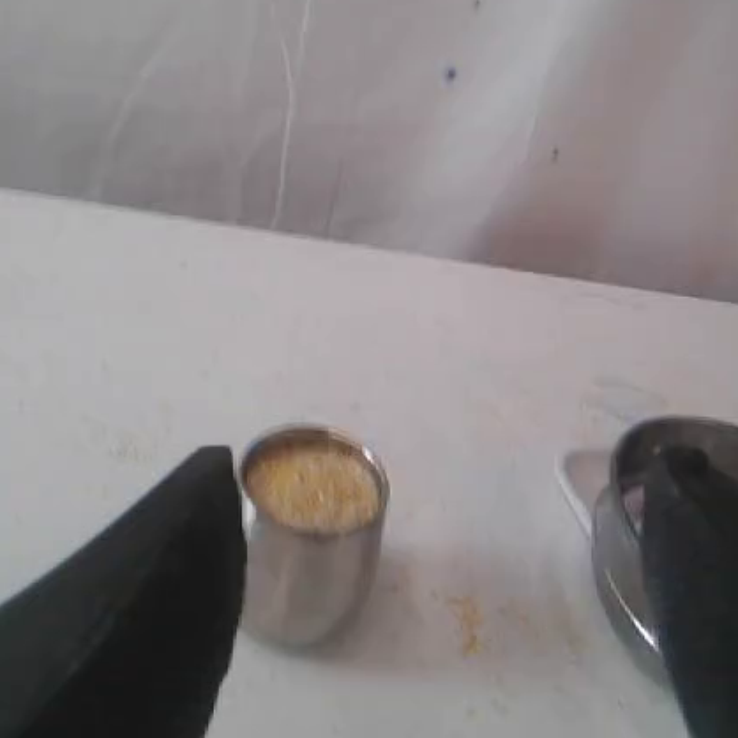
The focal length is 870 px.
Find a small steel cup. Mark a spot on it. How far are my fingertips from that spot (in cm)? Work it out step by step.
Where the fingertips would meet: at (443, 507), depth: about 12.0 cm
Small steel cup: at (306, 578), depth: about 35.7 cm
Forward = object depth - fingertip depth = 35.7 - 12.0 = 23.7 cm
Right of the fingertips: about -5.3 cm
Down from the fingertips: about 9.2 cm
Total distance = sqrt(forward^2 + right^2 + down^2) = sqrt(23.7^2 + (-5.3)^2 + 9.2^2) = 26.0 cm
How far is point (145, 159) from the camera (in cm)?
77.7
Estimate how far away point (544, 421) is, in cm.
60.1
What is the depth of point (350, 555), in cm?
36.3
